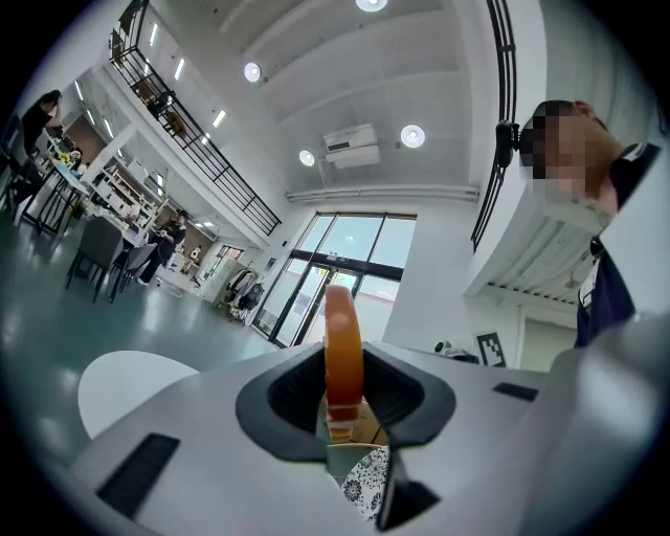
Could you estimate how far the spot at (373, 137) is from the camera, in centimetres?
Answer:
I'd say 313.7 centimetres.
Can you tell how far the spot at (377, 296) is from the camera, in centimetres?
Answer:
Estimated at 329.1 centimetres.
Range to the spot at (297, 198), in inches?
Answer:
It's 221.3 inches away.
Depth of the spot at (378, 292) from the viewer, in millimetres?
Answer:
I'd say 3330 millimetres.
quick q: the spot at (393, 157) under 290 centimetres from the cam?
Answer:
No
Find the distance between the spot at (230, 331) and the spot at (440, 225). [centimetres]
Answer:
Approximately 508.9 centimetres.
